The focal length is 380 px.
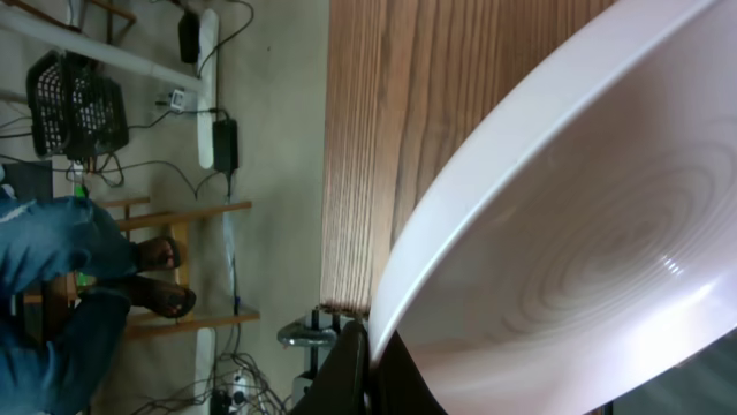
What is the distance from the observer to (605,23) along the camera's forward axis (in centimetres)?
6.3

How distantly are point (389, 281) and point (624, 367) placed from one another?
155 millimetres

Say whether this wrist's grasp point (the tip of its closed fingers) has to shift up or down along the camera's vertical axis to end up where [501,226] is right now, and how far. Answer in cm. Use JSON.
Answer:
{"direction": "up", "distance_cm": 2.9}

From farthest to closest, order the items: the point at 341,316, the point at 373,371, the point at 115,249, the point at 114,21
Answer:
the point at 114,21 > the point at 115,249 > the point at 341,316 > the point at 373,371

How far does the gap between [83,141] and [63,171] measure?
873 mm

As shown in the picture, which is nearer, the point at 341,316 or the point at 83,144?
the point at 341,316

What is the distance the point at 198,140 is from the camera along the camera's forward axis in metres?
1.73

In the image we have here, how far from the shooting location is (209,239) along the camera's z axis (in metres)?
1.69

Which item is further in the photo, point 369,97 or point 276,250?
point 276,250

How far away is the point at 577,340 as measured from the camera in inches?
6.44

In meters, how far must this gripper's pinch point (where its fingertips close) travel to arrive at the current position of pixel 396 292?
0.03

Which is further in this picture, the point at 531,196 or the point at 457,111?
the point at 457,111

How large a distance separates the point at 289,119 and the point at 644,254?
1.48m

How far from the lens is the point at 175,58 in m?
1.88

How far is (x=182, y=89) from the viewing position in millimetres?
1722

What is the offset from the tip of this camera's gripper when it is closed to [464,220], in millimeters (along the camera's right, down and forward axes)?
(17, -32, -31)

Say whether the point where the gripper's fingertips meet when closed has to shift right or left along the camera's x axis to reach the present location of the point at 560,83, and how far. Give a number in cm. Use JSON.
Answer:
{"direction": "right", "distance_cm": 3.3}

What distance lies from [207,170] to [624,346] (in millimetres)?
1793

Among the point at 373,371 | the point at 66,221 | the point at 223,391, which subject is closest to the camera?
the point at 373,371

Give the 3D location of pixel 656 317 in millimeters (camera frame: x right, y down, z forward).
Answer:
(127, 48, 164)

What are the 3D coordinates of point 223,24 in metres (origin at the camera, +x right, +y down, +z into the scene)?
(-0.665, -0.839, 1.698)

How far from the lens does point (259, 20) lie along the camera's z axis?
159.9cm

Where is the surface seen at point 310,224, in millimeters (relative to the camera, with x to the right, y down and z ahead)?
(-227, 60, 1442)

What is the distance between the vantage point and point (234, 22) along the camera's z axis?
1.67 metres

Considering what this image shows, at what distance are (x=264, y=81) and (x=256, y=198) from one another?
19.57 inches

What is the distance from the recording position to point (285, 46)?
5.024 feet

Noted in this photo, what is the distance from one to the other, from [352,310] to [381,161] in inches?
4.99
